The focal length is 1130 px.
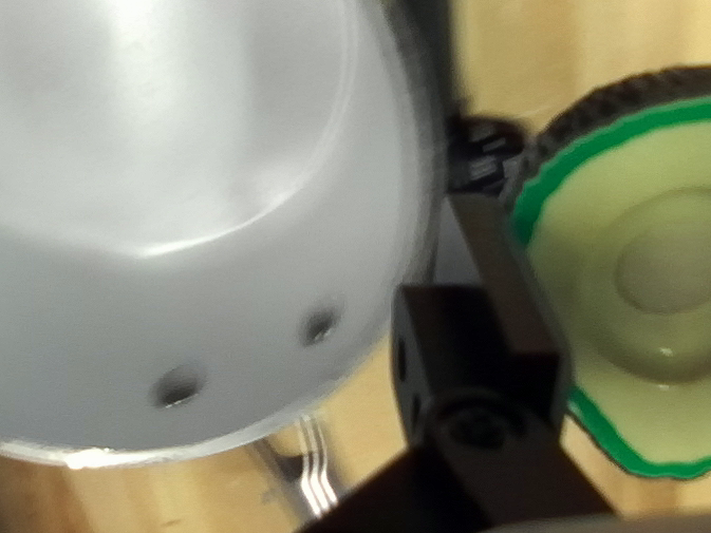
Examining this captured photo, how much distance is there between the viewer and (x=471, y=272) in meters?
0.137

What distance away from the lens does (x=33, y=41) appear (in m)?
0.321

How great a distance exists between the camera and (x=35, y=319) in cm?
33.3

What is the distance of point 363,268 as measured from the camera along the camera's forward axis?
28.5 cm

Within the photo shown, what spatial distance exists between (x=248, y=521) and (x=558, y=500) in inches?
17.52

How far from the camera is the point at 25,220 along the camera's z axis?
348 millimetres

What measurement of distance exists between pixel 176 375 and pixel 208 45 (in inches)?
3.72

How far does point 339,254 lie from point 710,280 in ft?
0.511

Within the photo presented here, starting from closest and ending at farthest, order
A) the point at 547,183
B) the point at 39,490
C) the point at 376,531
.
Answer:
the point at 376,531 → the point at 547,183 → the point at 39,490

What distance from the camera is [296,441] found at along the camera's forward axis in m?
0.499

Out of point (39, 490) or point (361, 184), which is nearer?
point (361, 184)

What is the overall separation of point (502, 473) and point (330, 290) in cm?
19.3

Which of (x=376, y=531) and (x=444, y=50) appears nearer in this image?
(x=376, y=531)

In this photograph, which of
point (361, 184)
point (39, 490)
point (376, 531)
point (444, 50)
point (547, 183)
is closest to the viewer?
point (376, 531)

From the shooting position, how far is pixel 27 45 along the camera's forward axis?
321 mm

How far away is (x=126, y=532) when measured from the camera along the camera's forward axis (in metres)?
0.543

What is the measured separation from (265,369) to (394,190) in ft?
0.206

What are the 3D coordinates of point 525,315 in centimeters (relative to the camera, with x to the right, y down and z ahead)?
(1.8, 0.5, 12.6)

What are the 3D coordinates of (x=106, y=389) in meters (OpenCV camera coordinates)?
(-0.072, 0.035, 0.316)

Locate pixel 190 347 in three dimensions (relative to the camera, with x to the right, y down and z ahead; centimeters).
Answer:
(-4.8, 2.4, 32.3)

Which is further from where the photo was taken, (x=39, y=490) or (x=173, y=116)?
(x=39, y=490)

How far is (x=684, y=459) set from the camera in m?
0.167

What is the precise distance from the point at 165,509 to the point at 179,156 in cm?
25.0
